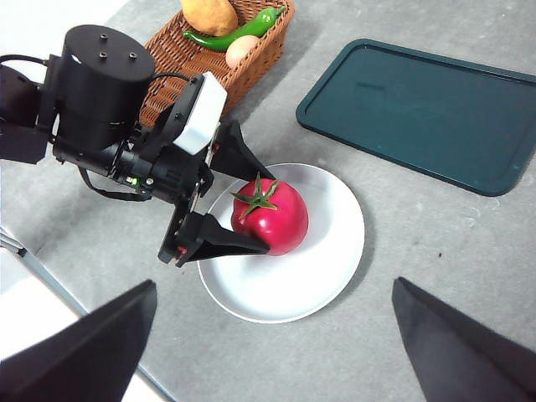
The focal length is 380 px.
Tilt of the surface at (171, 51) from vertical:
16 deg
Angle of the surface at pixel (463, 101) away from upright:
89 deg
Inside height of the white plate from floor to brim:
1.4 cm
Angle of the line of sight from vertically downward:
35 deg
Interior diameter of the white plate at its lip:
17.3 cm
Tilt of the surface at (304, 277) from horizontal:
1 deg
